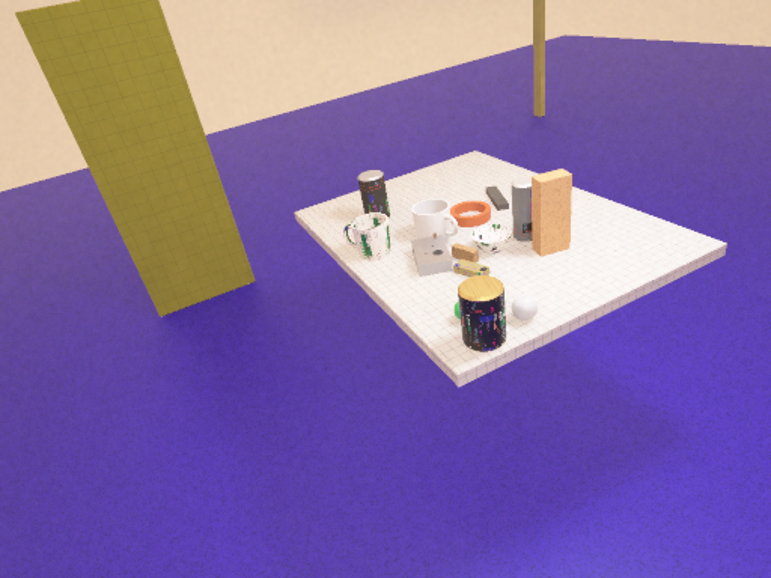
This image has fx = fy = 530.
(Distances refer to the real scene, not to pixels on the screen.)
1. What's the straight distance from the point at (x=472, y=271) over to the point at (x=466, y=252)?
approximately 6.7 cm
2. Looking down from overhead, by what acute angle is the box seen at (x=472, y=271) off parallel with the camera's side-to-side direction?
approximately 42 degrees
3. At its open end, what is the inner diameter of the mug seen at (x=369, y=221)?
approximately 7.9 cm
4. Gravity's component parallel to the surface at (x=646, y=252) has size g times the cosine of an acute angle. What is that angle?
approximately 90 degrees
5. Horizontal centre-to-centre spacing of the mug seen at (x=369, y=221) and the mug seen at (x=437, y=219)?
approximately 14.9 cm
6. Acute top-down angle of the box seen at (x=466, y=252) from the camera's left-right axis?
approximately 46 degrees
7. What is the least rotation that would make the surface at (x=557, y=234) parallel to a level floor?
approximately 90 degrees
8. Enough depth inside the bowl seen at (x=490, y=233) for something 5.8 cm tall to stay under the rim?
no
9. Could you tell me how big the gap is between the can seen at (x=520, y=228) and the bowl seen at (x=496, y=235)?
approximately 1.9 cm
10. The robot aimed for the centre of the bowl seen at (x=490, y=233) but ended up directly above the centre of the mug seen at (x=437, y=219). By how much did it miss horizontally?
approximately 15.9 cm
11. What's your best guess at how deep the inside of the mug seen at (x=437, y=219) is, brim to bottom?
approximately 7.2 cm
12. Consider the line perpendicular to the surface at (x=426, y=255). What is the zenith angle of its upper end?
approximately 2 degrees
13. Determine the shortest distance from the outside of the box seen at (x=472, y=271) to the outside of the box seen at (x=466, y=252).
approximately 1.6 cm
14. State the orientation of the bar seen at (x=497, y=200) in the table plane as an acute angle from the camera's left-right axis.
approximately 85 degrees
